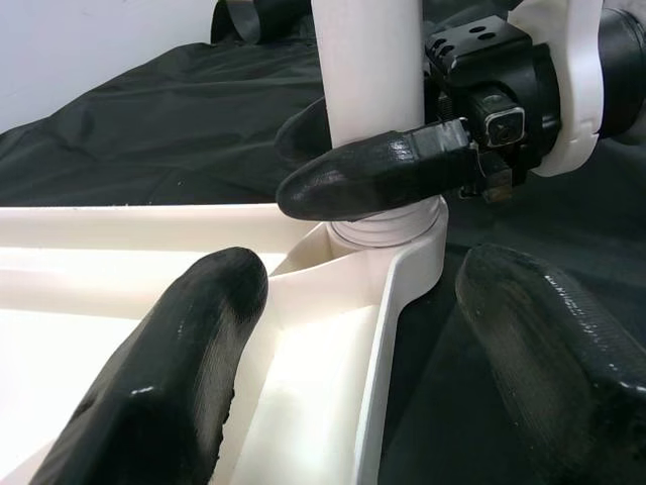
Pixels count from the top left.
1. From the viewpoint of this shot, is the surface at 421,383 under 8 cm away? Return a boolean.
false
2. What's the camera's distance to the surface at 301,245? Round it.
19 cm.
3. The surface at 349,43: less than 5 cm from camera? Return a boolean.
false
4. The surface at 580,43 and the surface at 59,169: which of them is farther from the lens?
Probably the surface at 59,169.
